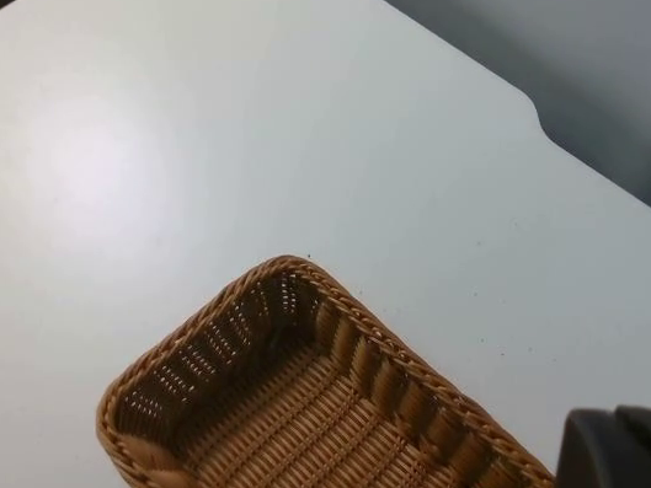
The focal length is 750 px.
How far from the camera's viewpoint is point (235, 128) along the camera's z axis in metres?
0.711

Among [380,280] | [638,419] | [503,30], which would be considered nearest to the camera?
[638,419]

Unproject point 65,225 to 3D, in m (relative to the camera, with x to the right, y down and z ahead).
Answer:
(-0.226, -0.016, 0.657)

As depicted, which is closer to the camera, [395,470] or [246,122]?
[395,470]

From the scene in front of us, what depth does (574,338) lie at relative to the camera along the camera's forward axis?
1.960 ft

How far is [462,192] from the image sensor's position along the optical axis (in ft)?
2.203

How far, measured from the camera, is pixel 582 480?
107mm

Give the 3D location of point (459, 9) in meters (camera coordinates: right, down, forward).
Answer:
(0.143, -0.250, 0.807)

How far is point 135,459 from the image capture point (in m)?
0.466

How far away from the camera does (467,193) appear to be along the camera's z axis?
26.40 inches

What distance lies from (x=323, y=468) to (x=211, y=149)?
12.44 inches

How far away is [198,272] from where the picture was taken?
0.632m

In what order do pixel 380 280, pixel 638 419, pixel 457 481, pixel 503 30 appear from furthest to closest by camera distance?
pixel 503 30 → pixel 380 280 → pixel 457 481 → pixel 638 419

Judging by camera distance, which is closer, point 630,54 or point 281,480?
point 281,480

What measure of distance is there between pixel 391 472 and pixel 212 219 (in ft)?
0.879

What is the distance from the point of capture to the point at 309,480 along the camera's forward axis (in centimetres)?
53.1

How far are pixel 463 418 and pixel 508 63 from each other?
0.442m

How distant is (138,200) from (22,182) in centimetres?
10.8

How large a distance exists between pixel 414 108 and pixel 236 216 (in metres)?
0.204

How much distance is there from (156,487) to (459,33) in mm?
589

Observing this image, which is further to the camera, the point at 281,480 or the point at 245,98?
the point at 245,98

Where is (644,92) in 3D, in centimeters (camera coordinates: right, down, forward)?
(28.6, -13.6, 68.1)

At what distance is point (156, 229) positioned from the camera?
0.655 meters
